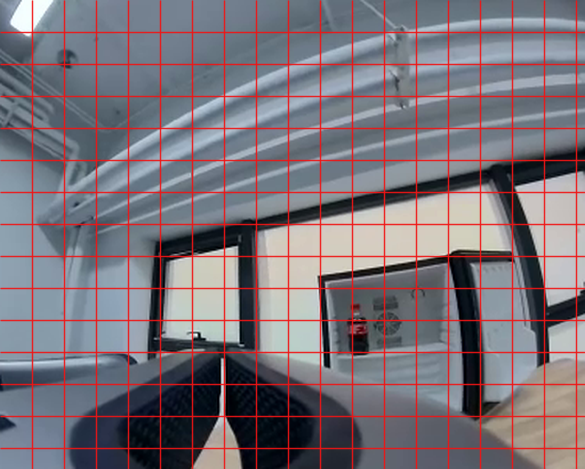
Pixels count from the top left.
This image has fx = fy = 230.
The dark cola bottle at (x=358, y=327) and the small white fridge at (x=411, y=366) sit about 0.22m from each other.
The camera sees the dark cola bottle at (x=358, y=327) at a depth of 0.71m.
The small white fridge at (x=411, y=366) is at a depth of 0.68m.
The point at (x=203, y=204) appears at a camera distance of 1.51m.
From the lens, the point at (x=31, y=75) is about 1.10m away.
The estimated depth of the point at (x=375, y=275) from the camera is 0.72m.
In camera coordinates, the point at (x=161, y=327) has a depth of 1.61m.
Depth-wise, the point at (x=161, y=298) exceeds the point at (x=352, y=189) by 0.28m.
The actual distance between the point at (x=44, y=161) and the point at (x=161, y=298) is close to 1.95m.
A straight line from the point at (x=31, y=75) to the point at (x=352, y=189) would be 3.07m long.
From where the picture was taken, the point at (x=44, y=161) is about 1.48m away.
